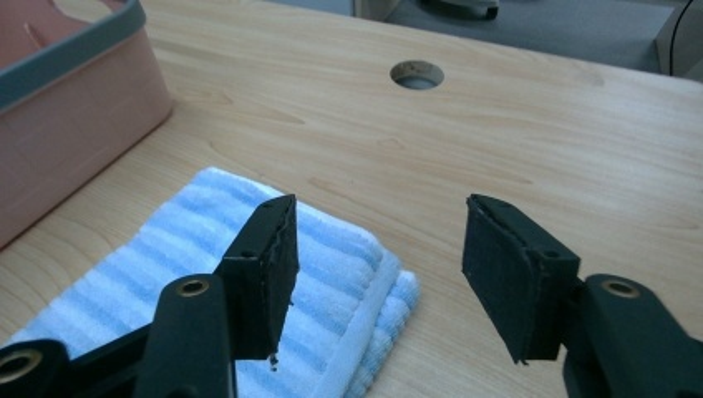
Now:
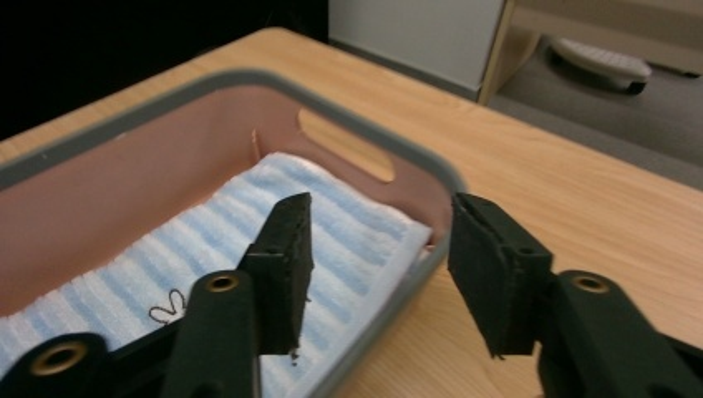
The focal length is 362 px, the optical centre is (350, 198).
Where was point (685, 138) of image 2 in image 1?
[532, 49]
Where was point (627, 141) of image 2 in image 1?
hidden
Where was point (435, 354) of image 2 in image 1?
[177, 142]
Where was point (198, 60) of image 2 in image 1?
out of view
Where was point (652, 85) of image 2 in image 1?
[503, 9]
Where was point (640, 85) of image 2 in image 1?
[494, 10]
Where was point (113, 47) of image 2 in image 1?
out of view
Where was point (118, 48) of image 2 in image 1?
out of view
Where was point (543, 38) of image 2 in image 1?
out of view
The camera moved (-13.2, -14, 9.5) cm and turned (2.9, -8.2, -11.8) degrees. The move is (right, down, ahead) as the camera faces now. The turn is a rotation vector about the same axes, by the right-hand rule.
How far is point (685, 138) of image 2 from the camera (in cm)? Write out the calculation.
Match in image 1: (532, 49)
Lens distortion: small
With the camera's turn undone = (532, 49) rotated by (-2.9, 8.2, 11.8) degrees = (626, 106)
Parallax in x = 626 - 685 = -59 px
Pixels from centre = 626 - 350 = 276 px
Depth = (focal length * move right - pixels from centre * move ahead) / parallax = (362 * (-13.2) - 276 * 9.5) / (-59) = (-4778.4 - 2622) / (-59) = -7400.4 / (-59) = 125.4 cm
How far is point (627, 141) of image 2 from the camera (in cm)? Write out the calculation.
Match in image 1: hidden, so can't triangulate
Estimated depth ~ 122.9 cm
